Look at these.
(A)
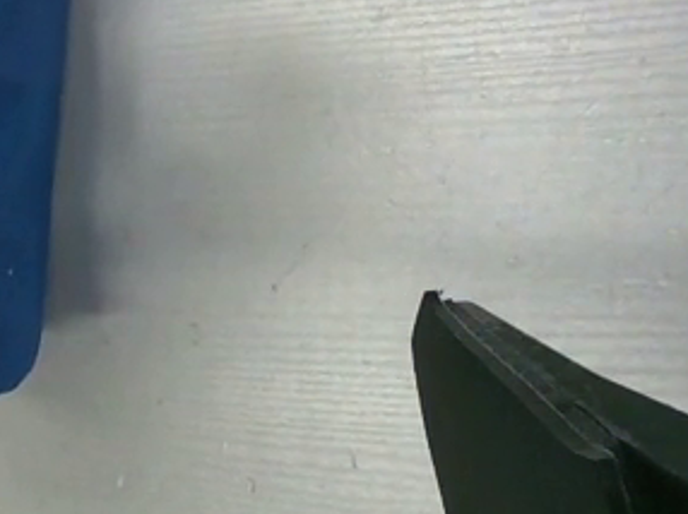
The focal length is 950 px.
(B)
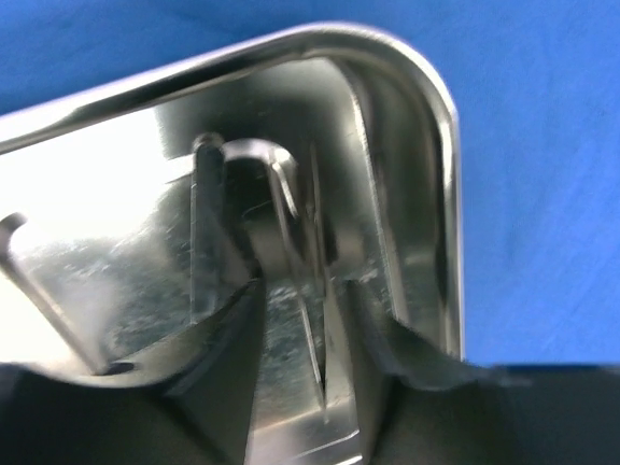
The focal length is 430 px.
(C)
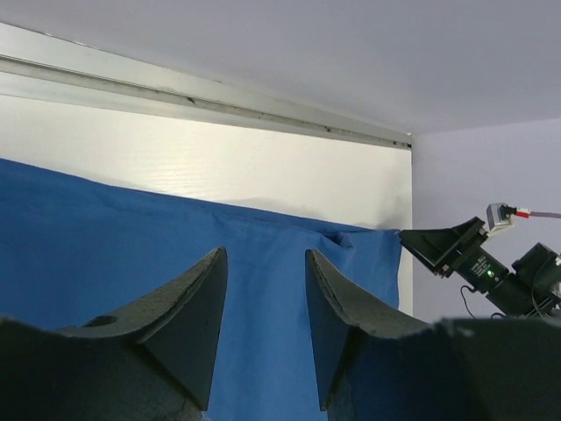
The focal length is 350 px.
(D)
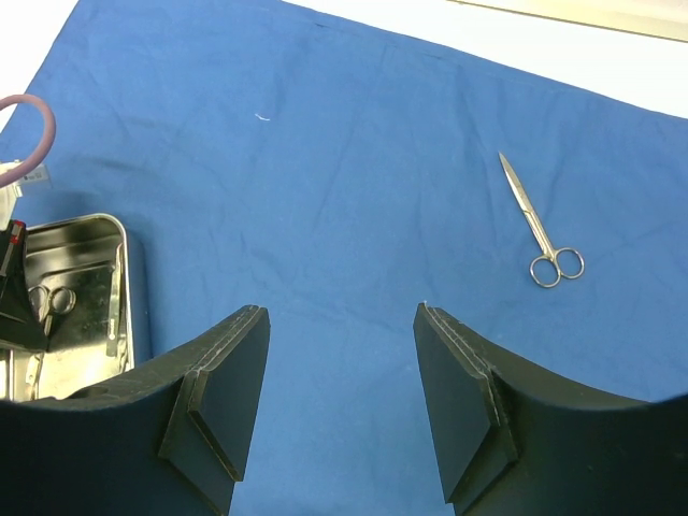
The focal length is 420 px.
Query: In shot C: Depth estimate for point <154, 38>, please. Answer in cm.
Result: 24.7 centimetres.
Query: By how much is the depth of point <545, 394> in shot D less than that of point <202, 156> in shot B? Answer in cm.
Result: 5.0 centimetres.
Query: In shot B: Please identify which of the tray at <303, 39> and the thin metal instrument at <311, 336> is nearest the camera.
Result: The tray.
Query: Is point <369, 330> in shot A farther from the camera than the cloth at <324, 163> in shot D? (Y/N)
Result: N.
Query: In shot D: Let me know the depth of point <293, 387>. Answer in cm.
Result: 37.9 centimetres.
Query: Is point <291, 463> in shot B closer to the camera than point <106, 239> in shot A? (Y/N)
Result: Y.
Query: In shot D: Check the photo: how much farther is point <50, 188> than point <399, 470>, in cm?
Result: 9.1 centimetres.
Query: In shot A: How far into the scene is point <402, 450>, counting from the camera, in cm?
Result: 28.8 centimetres.
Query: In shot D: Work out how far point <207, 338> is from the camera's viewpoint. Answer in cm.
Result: 10.6 centimetres.
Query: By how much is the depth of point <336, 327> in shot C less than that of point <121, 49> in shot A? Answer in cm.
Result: 23.1 centimetres.
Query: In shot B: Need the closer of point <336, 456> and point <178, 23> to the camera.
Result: Point <178, 23>.
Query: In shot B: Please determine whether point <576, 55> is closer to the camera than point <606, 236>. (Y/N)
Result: Y.
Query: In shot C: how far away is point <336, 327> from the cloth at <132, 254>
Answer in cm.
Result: 22.1 centimetres.
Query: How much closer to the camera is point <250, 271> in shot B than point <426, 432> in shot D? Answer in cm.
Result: 21.3 centimetres.
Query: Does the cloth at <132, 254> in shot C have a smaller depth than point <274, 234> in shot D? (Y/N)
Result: Y.
